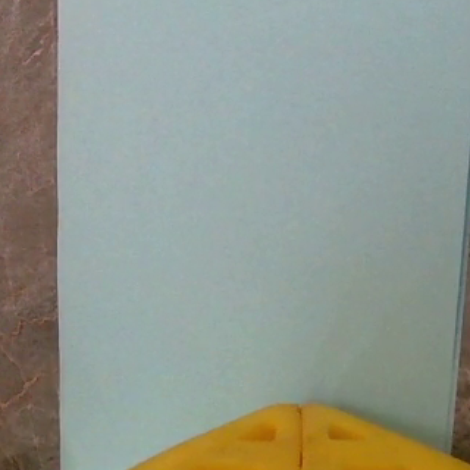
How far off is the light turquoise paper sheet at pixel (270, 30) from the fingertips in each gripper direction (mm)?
5 mm to the left, 61 mm up, 12 mm forward

